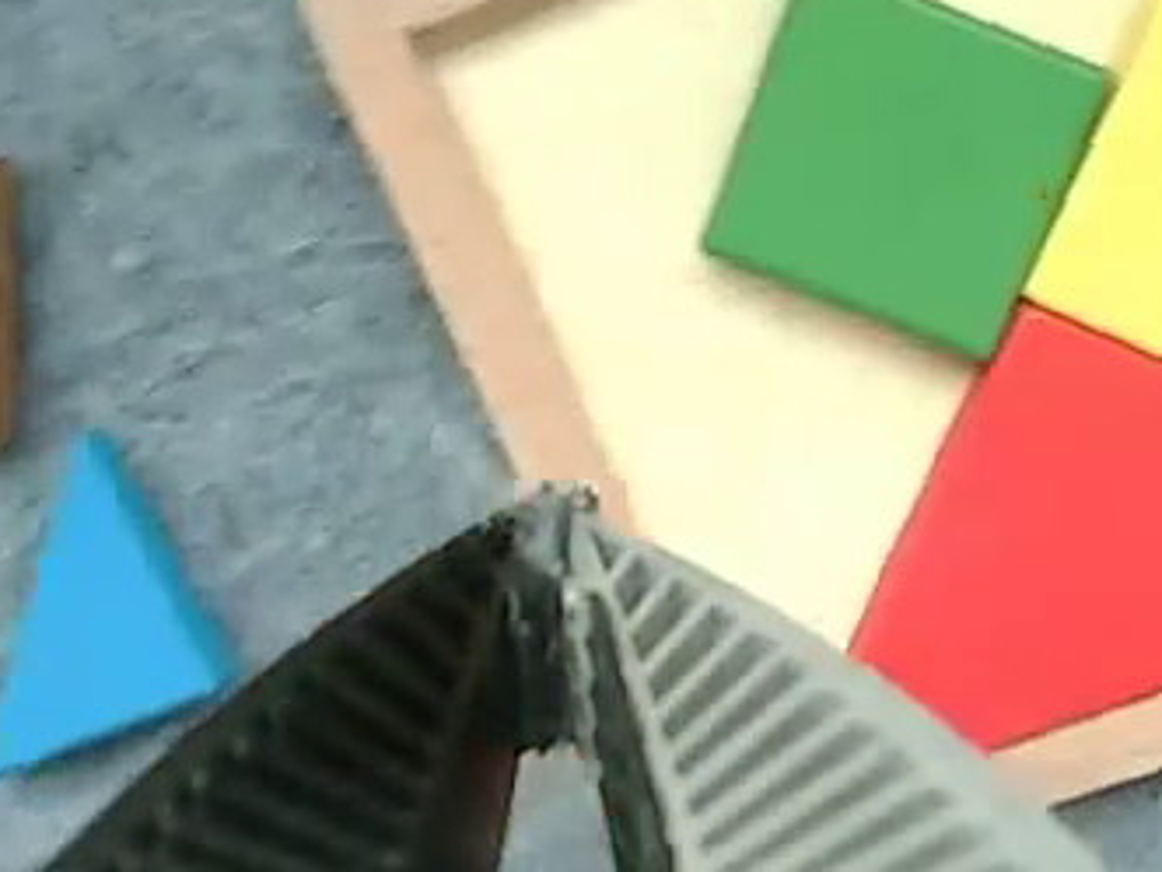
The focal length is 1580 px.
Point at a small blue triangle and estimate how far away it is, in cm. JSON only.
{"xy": [113, 646], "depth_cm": 19.1}
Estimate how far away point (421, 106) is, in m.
0.18
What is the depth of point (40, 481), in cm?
19.7
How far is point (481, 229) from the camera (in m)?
0.18
